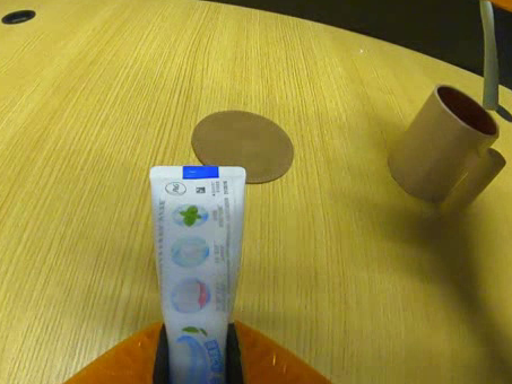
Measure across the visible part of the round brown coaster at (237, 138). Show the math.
Physical span ≈ 9.3 cm
Edges: (197, 126), (290, 163)
Span in the image = √((290 − 197)² + (163 − 126)²) = 100 px
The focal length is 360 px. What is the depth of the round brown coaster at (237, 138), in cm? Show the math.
Depth = focal length × physical span ÷ span in the image = 360 × 9.3 ÷ 100 = 33.5 cm
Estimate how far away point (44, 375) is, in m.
0.173
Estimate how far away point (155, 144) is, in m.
0.309
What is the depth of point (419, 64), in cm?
51.8
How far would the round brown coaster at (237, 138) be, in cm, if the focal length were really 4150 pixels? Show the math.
Depth = focal length × physical span ÷ span in the image = 4150 × 9.3 ÷ 100 = 385.9 cm
